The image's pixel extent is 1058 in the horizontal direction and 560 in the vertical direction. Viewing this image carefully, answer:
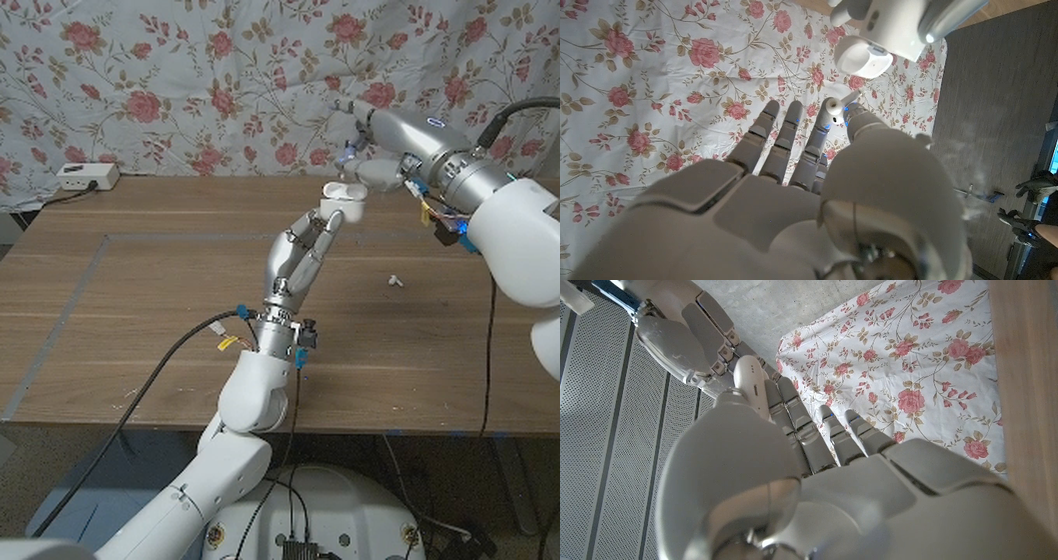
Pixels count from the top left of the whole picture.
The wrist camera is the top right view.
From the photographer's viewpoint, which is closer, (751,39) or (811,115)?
(751,39)

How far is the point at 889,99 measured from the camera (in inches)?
35.19

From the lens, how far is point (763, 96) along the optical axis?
2.068 feet

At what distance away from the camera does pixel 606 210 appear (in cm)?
51.6

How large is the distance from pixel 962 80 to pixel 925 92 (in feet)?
2.853

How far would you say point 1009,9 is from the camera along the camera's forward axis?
529mm

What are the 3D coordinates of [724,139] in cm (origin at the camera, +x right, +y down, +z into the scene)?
(-30.3, -2.0, 59.9)

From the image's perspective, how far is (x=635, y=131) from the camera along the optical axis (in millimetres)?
503

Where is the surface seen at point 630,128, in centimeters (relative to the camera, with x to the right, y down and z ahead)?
(-52.2, -4.6, 49.9)

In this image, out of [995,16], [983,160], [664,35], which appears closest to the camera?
[664,35]

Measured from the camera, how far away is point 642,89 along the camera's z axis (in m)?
0.490

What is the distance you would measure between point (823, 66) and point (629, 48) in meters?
0.589

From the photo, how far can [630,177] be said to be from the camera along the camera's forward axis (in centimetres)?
51.9

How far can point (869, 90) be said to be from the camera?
32.42 inches

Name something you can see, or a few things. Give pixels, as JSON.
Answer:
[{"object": "open case", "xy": [873, 64]}, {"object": "small white AirPod", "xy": [834, 111]}]

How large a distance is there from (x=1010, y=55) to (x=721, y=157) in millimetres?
1968

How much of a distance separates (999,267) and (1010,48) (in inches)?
63.85

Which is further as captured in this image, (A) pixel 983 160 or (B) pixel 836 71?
(A) pixel 983 160
